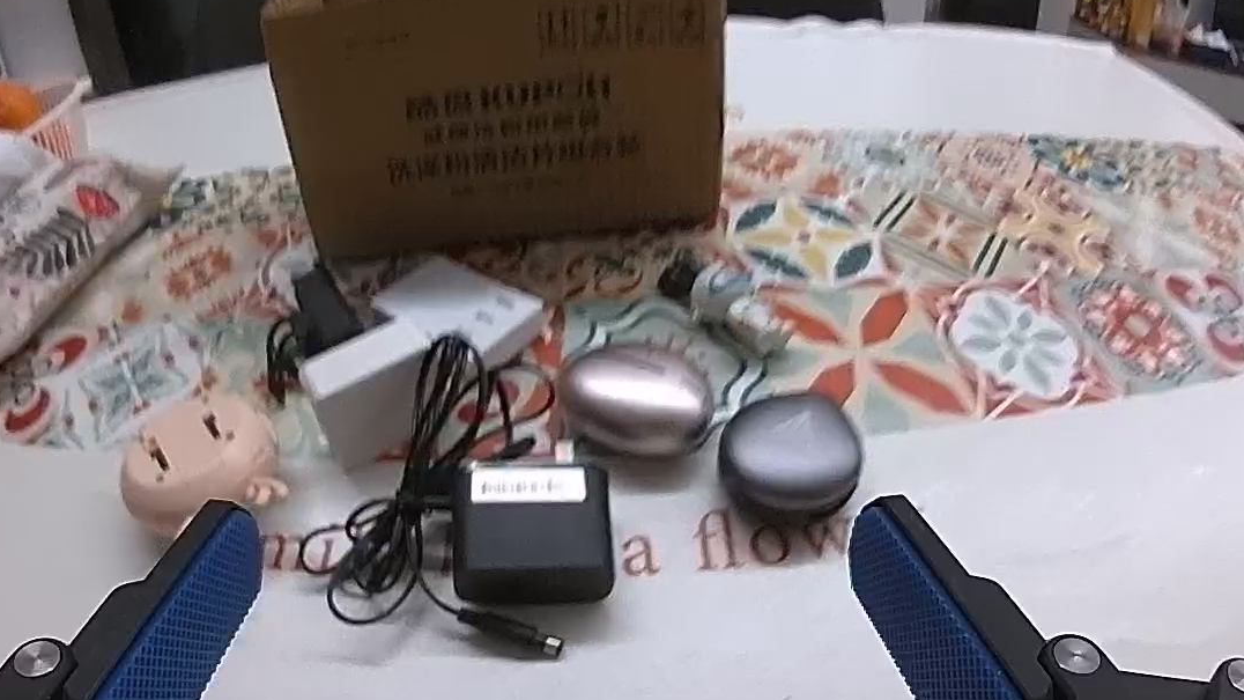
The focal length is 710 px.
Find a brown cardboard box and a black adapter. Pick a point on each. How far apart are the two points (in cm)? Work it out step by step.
Brown cardboard box: pixel (526, 85), depth ≈ 33.8 cm
Black adapter: pixel (532, 528), depth ≈ 22.0 cm
Offset in the image plane ≈ 17.8 cm
Depth offset = 33.8 - 22.0 = 11.8 cm
Total distance = sqrt(offset in the image plane^2 + depth offset^2) = sqrt(17.8^2 + 11.8^2) = 21.4 cm
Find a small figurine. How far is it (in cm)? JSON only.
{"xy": [205, 450], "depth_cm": 24.4}
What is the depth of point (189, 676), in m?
0.079
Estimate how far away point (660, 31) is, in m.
0.327
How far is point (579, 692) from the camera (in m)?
0.200
